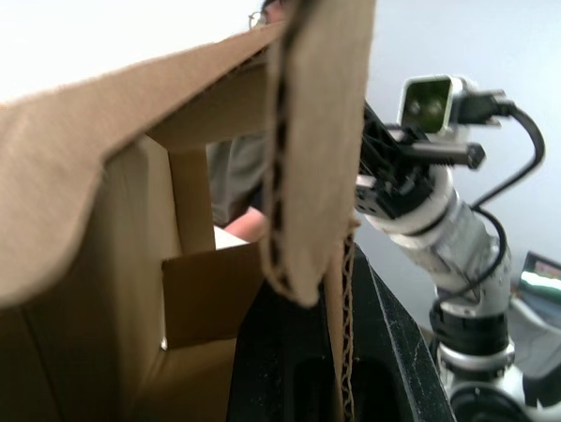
[INFO] the point at x=431, y=89 depth (mm): 256
[INFO] the point at x=441, y=295 vs the point at x=386, y=226 nearer: point at x=386, y=226
[INFO] more distant: the point at x=424, y=398 or the point at x=484, y=346: point at x=484, y=346
[INFO] the point at x=302, y=69 distance from lens (mm): 39
